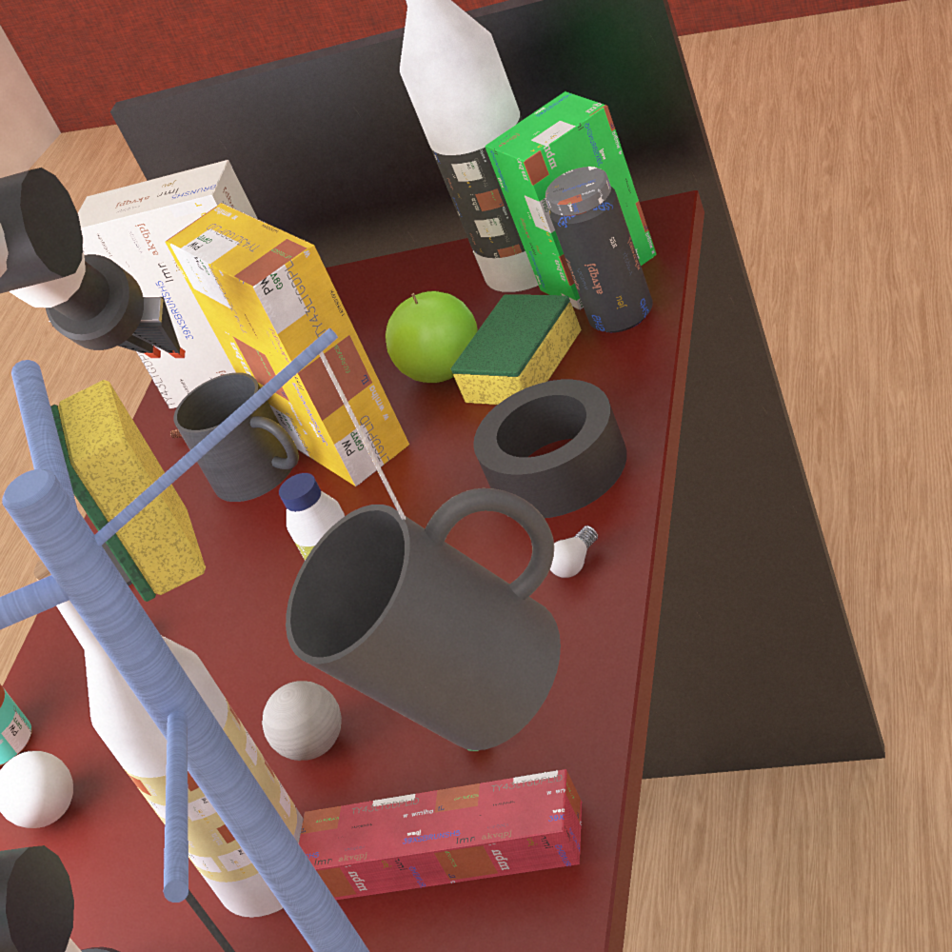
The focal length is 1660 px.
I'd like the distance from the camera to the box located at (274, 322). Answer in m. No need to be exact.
1.3 metres
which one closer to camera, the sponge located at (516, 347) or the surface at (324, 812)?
the surface at (324, 812)
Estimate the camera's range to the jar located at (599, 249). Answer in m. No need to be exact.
1.4 metres
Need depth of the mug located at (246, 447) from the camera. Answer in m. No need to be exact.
1.4 metres
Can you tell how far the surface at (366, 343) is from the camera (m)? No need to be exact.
1.6 metres
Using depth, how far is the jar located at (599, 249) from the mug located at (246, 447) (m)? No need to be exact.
0.4 metres
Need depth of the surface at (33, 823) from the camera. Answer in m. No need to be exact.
1.2 metres
